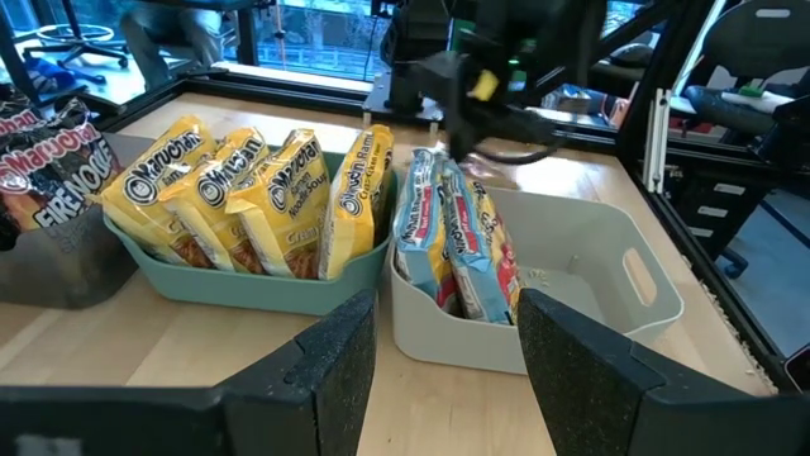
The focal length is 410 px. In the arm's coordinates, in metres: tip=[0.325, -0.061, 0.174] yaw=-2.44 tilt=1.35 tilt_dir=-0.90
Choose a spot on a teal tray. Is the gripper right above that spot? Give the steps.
Teal tray: pixel (241, 281)
Going straight down, the gripper lands: below the image
Gap right in the image ≈ -0.115 m
Gap up in the image ≈ 0.146 m
Image right, in the arm's axes = (cos(yaw), sin(yaw)) = (cos(-2.44), sin(-2.44)) = (-0.764, -0.645)
Image up, in the arm's axes = (-sin(yaw), cos(yaw)) = (0.645, -0.764)
Move = gap right × image right + gap up × image up = -0.115 × (-0.764, -0.645) + 0.146 × (0.645, -0.764) = (0.182, -0.037) m
Target = tip + move = (0.325, -0.061) + (0.182, -0.037) = (0.507, -0.098) m
Length of the move = √(0.182² + (-0.037)²) = 0.186 m
Lined up (within 0.02 m)? 0.186 ≥ 0.02, so no
